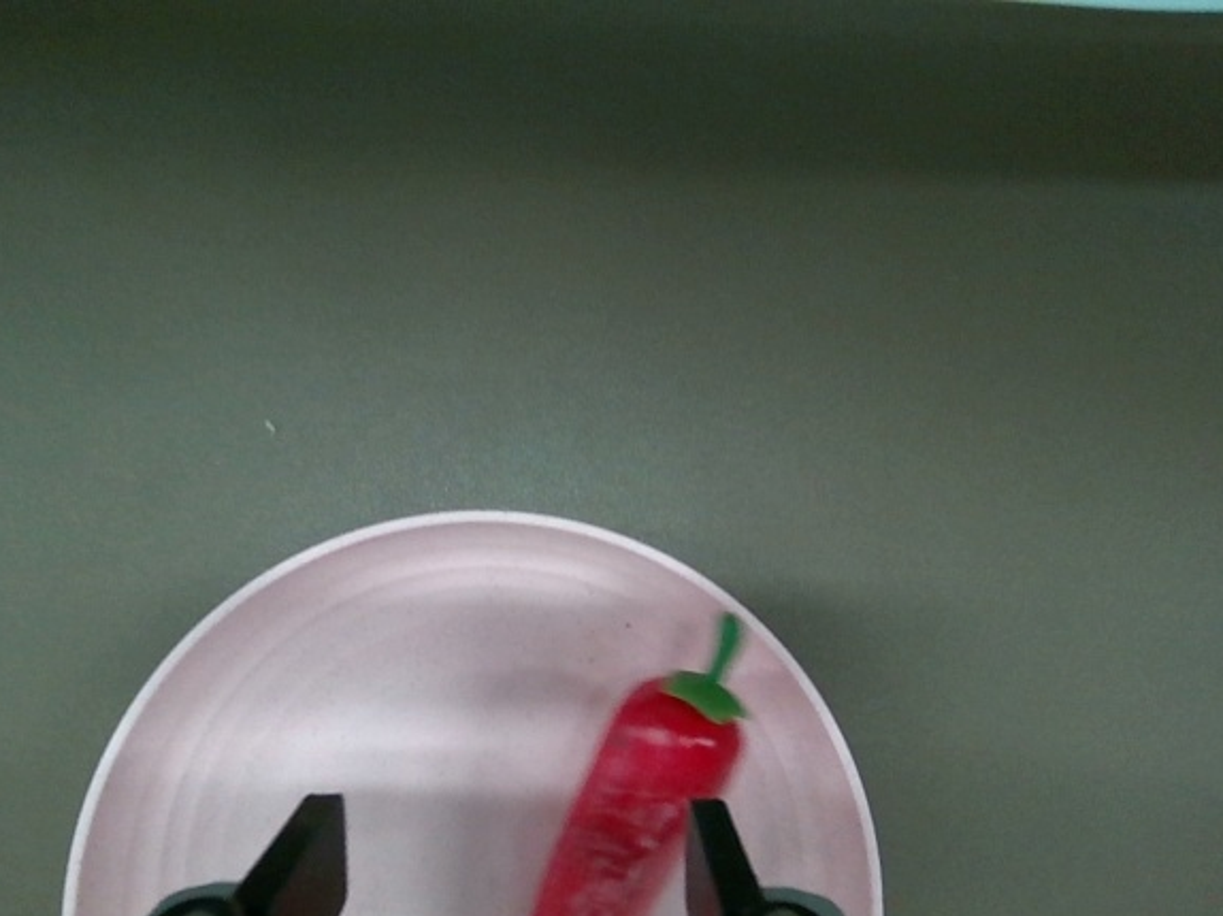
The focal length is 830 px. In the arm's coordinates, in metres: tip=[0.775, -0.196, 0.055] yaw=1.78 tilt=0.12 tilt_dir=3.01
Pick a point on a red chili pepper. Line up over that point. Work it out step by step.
Red chili pepper: at (642, 821)
Where the gripper would land: (520, 759)
Offset right in the picture ≈ 0.030 m
Offset up in the picture ≈ -0.013 m
Picture right, in the arm's axes = (cos(yaw), sin(yaw)) = (cos(1.78), sin(1.78)) = (-0.208, 0.978)
Picture up, in the arm's axes = (-sin(yaw), cos(yaw)) = (-0.978, -0.208)
Move = offset right * picture right + offset up * picture up = 0.030 * (-0.208, 0.978) + (-0.013) * (-0.978, -0.208) = (0.006, 0.032) m
New position = tip + move = (0.775, -0.196) + (0.006, 0.032) = (0.781, -0.164) m
Distance to move = sqrt(0.006^2 + 0.032^2) = 0.033 m
Lined up to begin with (within 0.02 m)? 0.033 >= 0.02, so no
